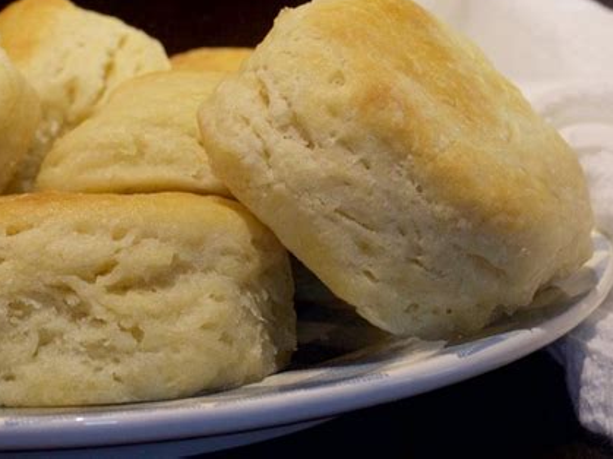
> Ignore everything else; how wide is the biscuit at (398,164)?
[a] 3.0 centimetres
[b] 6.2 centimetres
b
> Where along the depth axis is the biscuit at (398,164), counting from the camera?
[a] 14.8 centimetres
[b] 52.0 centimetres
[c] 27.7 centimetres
c
